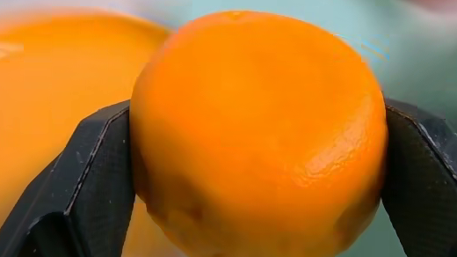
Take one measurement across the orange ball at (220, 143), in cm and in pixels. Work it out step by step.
Real size ≈ 5.8 cm
Edge pixels: (131, 143), (385, 143)
Apparent size = 385 − 131 = 254 px
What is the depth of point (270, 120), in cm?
7.3
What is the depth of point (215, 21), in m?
0.093
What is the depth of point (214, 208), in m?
0.069
